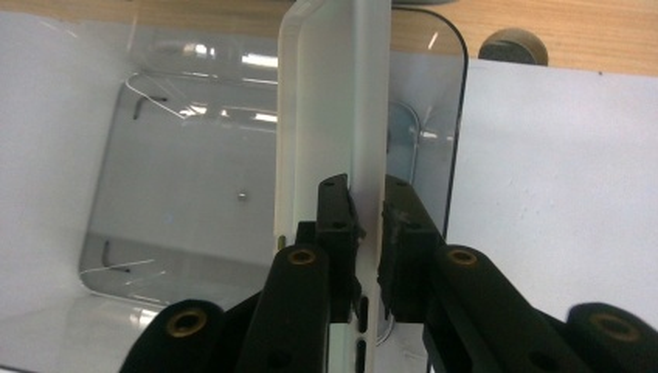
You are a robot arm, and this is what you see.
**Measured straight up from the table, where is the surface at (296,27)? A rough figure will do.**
6 centimeters

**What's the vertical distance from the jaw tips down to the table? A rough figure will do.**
11 centimeters

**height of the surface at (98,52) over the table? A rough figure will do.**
0 centimeters

